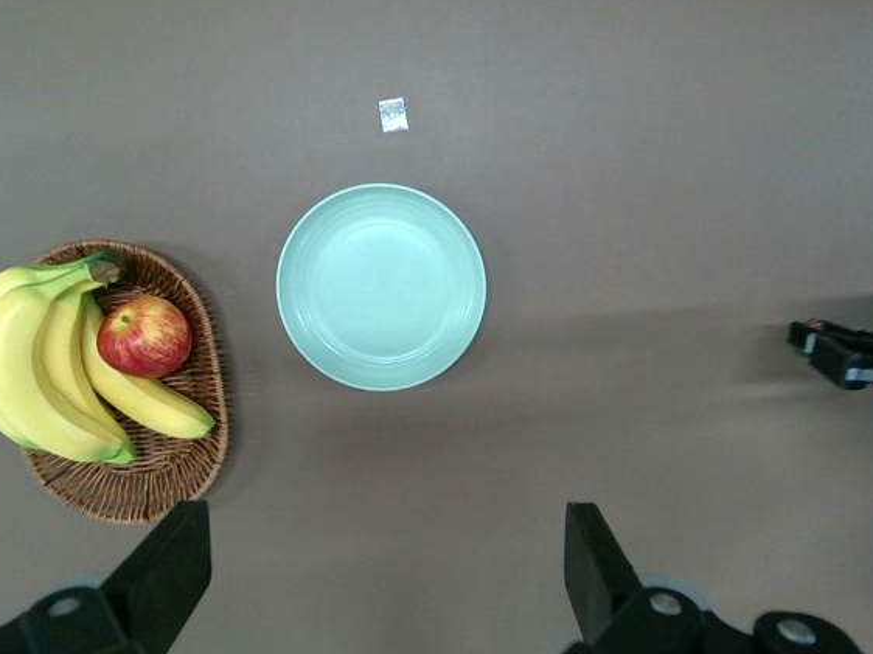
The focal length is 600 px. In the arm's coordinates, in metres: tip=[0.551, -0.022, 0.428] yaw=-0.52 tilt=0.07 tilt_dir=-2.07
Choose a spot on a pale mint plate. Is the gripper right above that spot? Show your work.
Pale mint plate: pixel (379, 266)
Where the gripper would land: (416, 283)
Gap right in the picture ≈ -0.035 m
Gap up in the picture ≈ 0.017 m
Picture right, in the arm's axes = (cos(yaw), sin(yaw)) = (cos(-0.52), sin(-0.52)) = (0.868, -0.497)
Picture up, in the arm's axes = (-sin(yaw), cos(yaw)) = (0.497, 0.868)
Move = gap right × picture right + gap up × picture up = -0.035 × (0.868, -0.497) + 0.017 × (0.497, 0.868) = (-0.022, 0.032) m
Goal = tip + move = (0.551, -0.022) + (-0.022, 0.032) = (0.529, 0.010) m
Length of the move = √((-0.022)² + 0.032²) = 0.039 m
Lined up (within 0.02 m)? 0.039 ≥ 0.02, so no
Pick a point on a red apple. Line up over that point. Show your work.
Red apple: pixel (145, 336)
Where the gripper would land: (416, 283)
Gap right in the picture ≈ -0.238 m
Gap up in the picture ≈ -0.033 m
Picture right, in the arm's axes = (cos(yaw), sin(yaw)) = (cos(-0.52), sin(-0.52)) = (0.868, -0.497)
Picture up, in the arm's axes = (-sin(yaw), cos(yaw)) = (0.497, 0.868)
Move = gap right × picture right + gap up × picture up = -0.238 × (0.868, -0.497) + (-0.033) × (0.497, 0.868) = (-0.223, 0.090) m
Goal = tip + move = (0.551, -0.022) + (-0.223, 0.090) = (0.328, 0.068) m
Length of the move = √((-0.223)² + 0.090²) = 0.240 m
Lined up before the move (within 0.02 m)? 0.240 ≥ 0.02, so no
